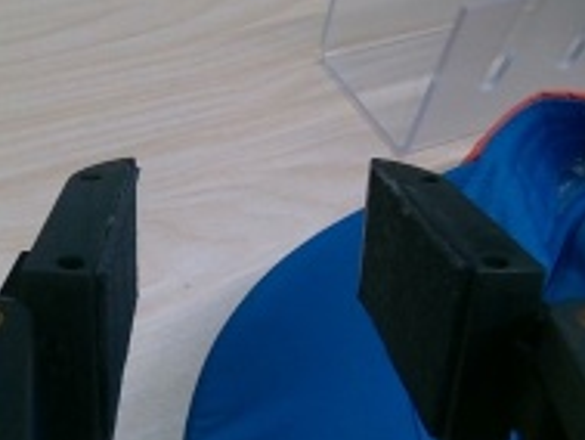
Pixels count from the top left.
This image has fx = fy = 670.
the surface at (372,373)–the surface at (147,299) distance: 3 inches.
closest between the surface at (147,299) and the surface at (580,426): The surface at (580,426).
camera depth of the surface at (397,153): 11 inches.
